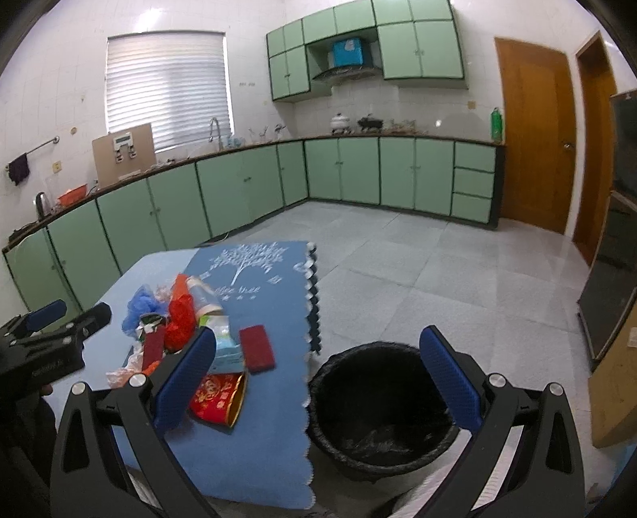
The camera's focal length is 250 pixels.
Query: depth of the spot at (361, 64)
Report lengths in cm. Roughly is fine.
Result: Close to 182 cm.
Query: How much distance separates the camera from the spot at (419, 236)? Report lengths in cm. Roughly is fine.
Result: Maybe 180 cm.
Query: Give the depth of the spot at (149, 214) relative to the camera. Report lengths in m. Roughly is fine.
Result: Estimated at 1.51 m.
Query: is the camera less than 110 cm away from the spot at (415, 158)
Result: No.
